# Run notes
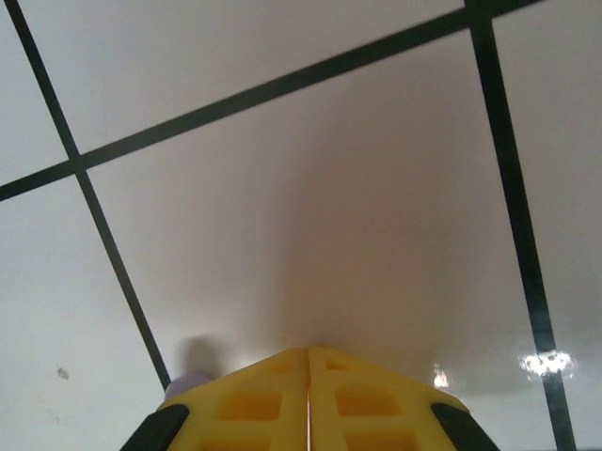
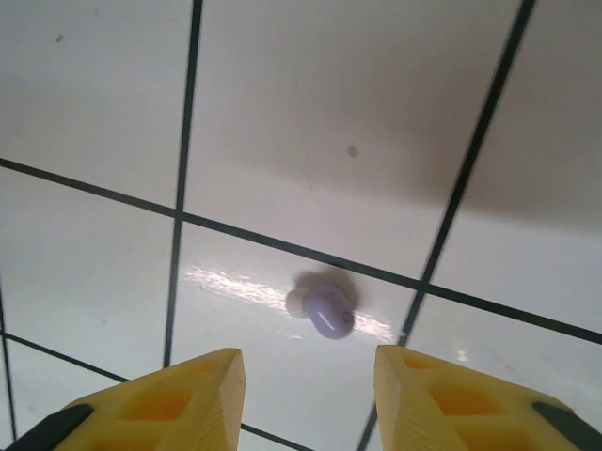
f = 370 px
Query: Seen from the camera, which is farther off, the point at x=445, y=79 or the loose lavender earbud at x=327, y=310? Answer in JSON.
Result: {"result": "loose lavender earbud at x=327, y=310"}
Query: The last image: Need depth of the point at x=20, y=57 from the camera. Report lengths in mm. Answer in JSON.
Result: {"result_mm": 146}
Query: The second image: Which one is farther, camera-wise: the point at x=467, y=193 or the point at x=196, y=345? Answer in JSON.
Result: {"result": "point at x=196, y=345"}
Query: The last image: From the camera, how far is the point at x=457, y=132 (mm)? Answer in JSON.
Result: {"result_mm": 117}
